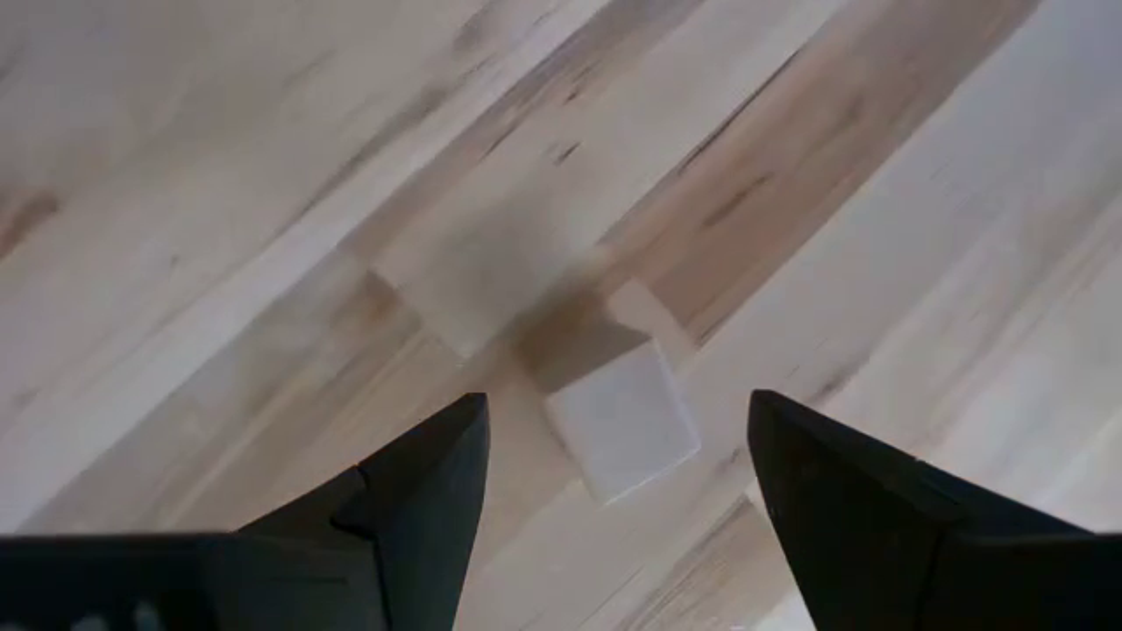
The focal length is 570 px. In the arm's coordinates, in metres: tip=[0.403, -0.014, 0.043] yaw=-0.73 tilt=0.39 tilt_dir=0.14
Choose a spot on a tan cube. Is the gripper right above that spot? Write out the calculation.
Tan cube: at (624, 418)
Going straight down, the gripper lands at: (594, 391)
Gap right in the picture ≈ 0.007 m
Gap up in the picture ≈ -0.007 m
Picture right, in the arm's axes = (cos(yaw), sin(yaw)) = (cos(-0.73), sin(-0.73)) = (0.745, -0.667)
Picture up, in the arm's axes = (-sin(yaw), cos(yaw)) = (0.667, 0.745)
Move = gap right × picture right + gap up × picture up = 0.007 × (0.745, -0.667) + (-0.007) × (0.667, 0.745) = (0.001, -0.010) m
Goal = tip + move = (0.403, -0.014) + (0.001, -0.010) = (0.404, -0.024) m
Length of the move = √(0.001² + (-0.010)²) = 0.010 m
Lined up (within 0.02 m)? 0.010 < 0.02, so yes
